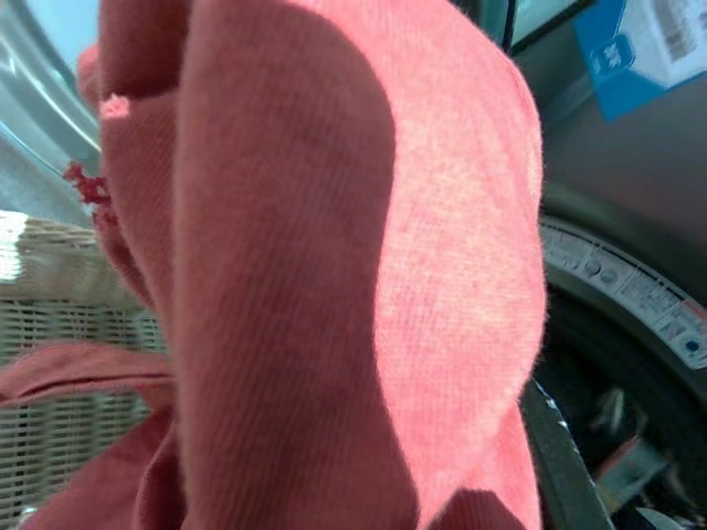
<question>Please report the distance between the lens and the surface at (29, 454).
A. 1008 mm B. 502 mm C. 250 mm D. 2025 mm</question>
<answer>C. 250 mm</answer>
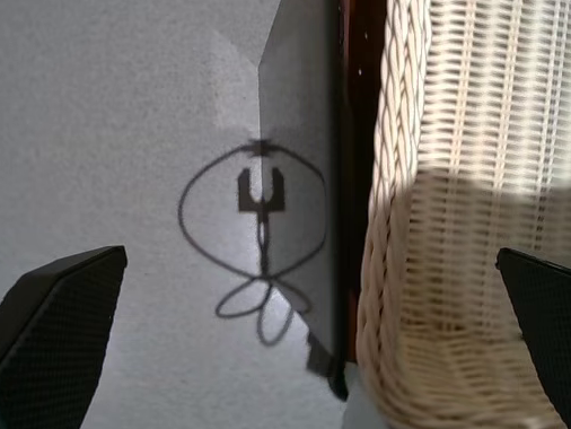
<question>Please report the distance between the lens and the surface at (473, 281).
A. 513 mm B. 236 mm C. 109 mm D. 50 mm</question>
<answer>B. 236 mm</answer>
